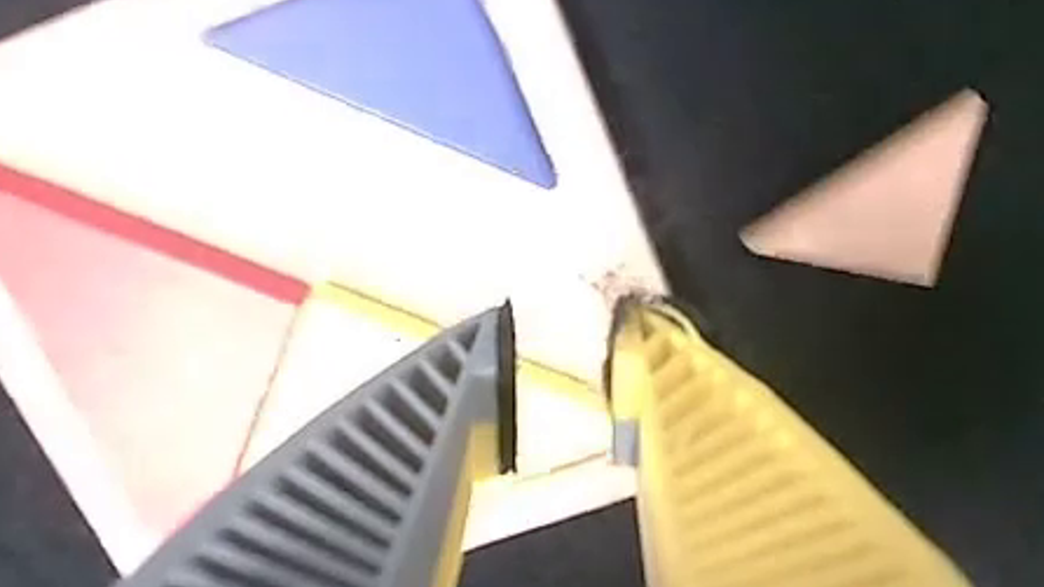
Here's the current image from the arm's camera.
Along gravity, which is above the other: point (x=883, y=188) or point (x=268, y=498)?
point (x=268, y=498)
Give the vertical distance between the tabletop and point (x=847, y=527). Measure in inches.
4.0
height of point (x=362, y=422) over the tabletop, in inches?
3.4
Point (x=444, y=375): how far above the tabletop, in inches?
3.0
